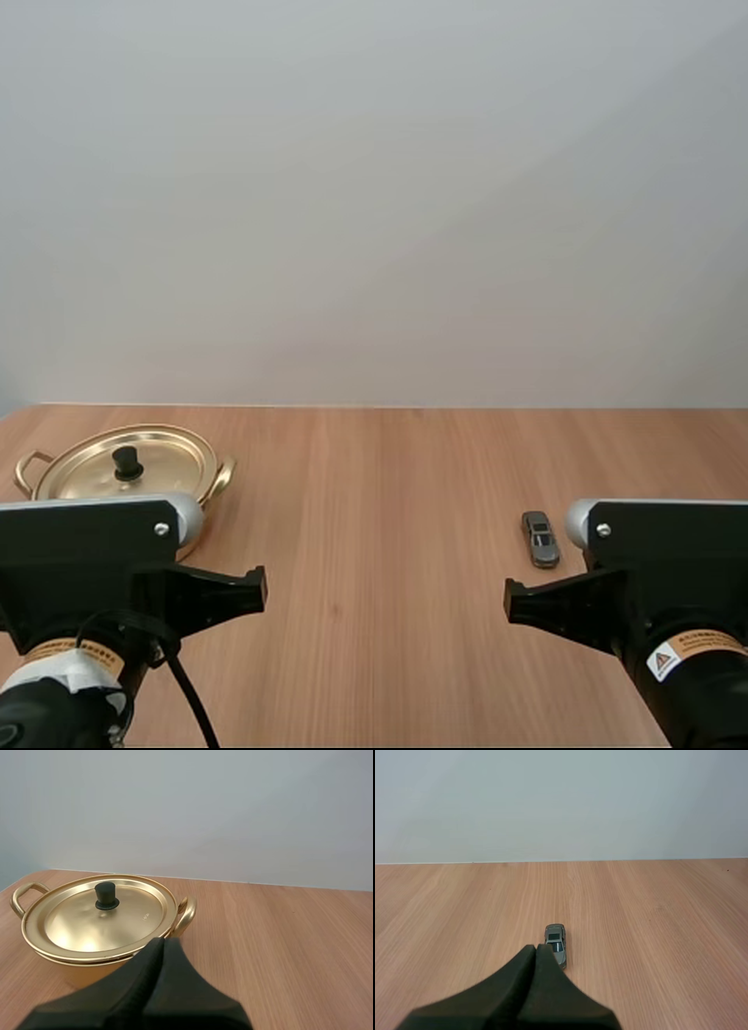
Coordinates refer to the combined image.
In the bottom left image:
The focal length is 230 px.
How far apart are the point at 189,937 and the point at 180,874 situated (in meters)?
0.19

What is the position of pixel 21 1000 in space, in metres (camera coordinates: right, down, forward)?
(-0.179, 0.118, 0.239)

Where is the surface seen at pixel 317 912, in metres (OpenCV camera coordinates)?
(0.236, 0.043, 0.420)

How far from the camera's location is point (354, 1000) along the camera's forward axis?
0.26 m

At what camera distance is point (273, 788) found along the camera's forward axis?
40.2 centimetres

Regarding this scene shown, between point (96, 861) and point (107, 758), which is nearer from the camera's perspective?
point (107, 758)

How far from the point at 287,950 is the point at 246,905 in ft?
0.39

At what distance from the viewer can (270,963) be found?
30.5 centimetres

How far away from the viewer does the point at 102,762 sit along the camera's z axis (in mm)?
387

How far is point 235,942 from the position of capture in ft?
1.10

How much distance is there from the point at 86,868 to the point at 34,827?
12.5 cm

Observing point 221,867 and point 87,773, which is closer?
point 87,773

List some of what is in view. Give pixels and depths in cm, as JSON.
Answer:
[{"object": "lidded gold metal pot", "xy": [99, 925], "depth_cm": 22.1}]

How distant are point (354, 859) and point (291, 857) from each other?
133mm

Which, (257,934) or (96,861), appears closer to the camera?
(257,934)

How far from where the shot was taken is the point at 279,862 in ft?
1.57

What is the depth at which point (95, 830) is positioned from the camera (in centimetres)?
45.2

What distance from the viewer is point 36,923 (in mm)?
218
